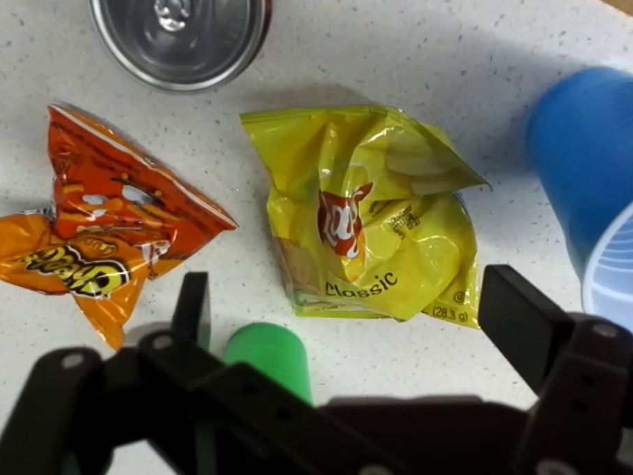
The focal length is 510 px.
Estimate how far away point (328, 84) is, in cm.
26.1
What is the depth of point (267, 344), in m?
0.339
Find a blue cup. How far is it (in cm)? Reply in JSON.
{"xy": [593, 139], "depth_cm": 19.6}
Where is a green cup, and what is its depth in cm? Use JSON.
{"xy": [271, 355], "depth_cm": 33.3}
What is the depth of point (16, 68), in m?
0.275
